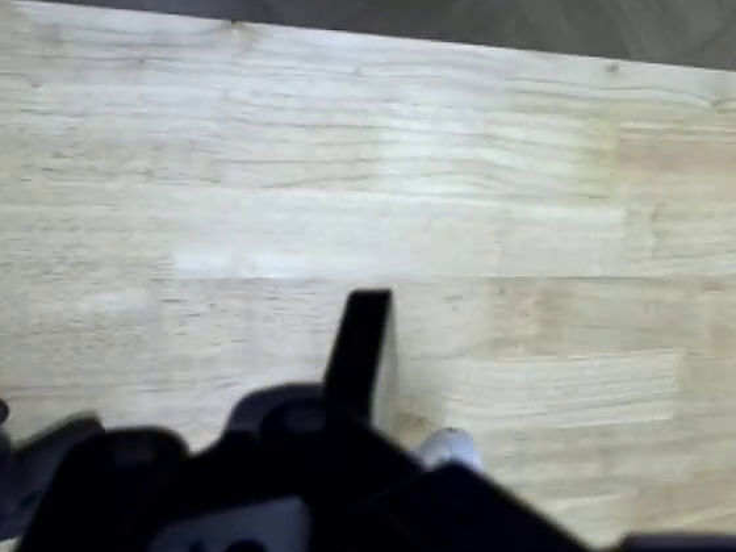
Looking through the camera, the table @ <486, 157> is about 568 mm away.
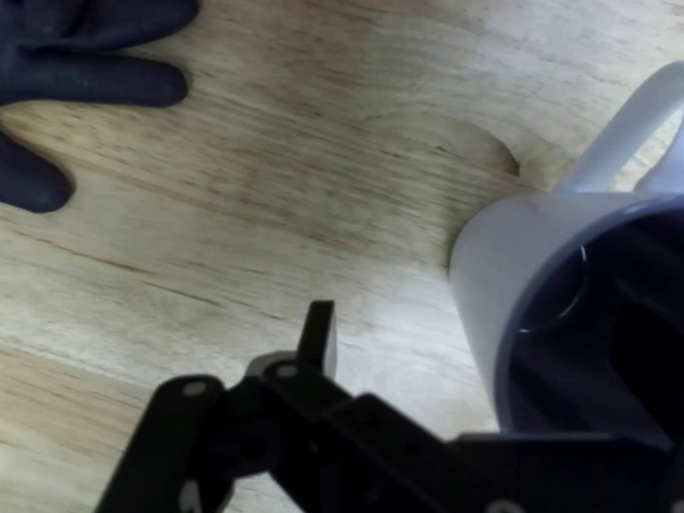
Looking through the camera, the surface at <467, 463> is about 78 mm away.
